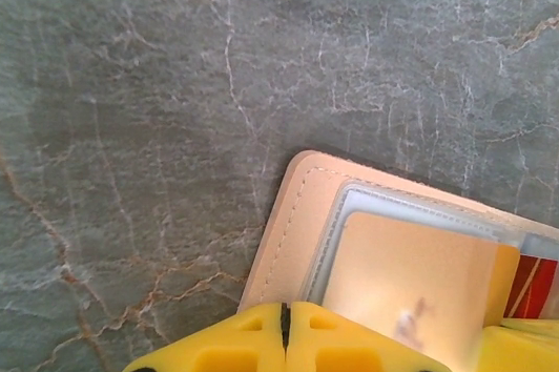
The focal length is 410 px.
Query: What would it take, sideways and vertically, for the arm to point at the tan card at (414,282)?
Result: 33mm to the right and 2mm up.
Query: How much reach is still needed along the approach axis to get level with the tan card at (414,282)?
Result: Looks like 13mm.
